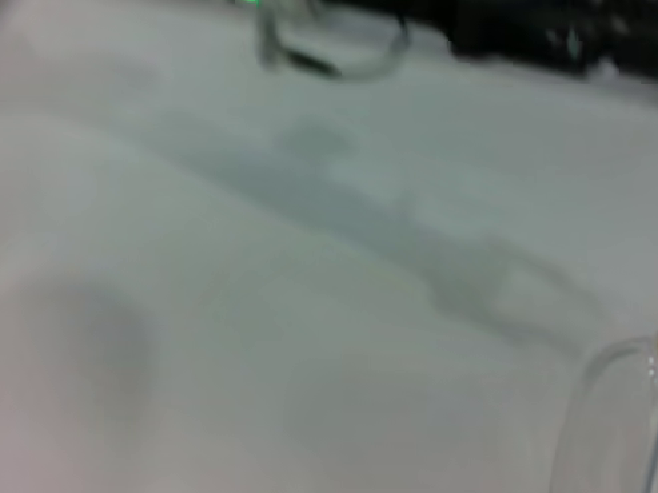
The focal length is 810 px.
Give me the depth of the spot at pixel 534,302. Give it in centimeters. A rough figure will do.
Looks like 46 centimeters.
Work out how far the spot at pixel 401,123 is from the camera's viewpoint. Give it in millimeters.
It's about 597 millimeters away.
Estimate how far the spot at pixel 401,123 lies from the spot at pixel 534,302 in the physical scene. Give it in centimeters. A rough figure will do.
roughly 19 centimeters
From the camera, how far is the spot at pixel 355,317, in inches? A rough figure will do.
16 inches.
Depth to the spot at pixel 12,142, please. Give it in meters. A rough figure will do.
It's 0.46 meters away.
